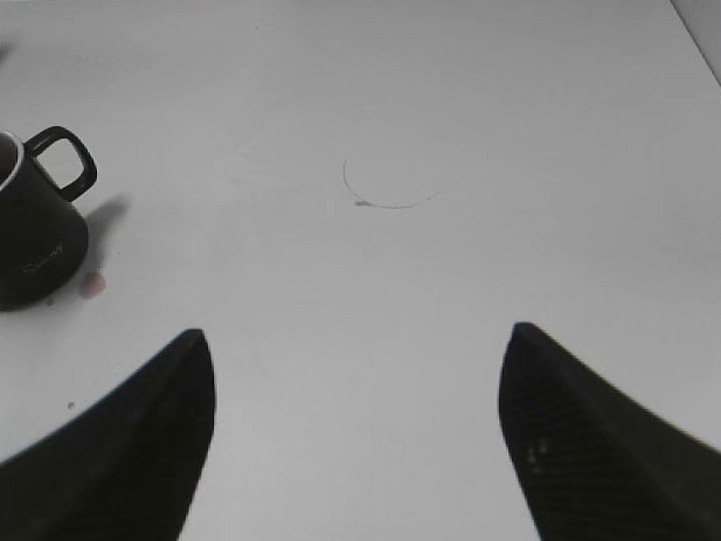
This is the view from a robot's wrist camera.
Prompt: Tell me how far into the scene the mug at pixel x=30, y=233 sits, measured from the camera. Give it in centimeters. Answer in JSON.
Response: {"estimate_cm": 35.2}

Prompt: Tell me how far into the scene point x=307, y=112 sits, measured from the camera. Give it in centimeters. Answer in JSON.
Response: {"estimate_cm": 49.6}

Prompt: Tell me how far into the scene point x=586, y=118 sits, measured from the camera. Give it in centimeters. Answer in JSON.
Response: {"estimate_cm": 47.5}

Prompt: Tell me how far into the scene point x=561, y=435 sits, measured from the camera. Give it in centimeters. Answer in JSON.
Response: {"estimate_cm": 9.3}

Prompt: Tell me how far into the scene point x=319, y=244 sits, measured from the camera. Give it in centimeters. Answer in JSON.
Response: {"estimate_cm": 40.9}

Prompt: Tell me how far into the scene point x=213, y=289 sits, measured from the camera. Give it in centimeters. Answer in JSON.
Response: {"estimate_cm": 39.0}

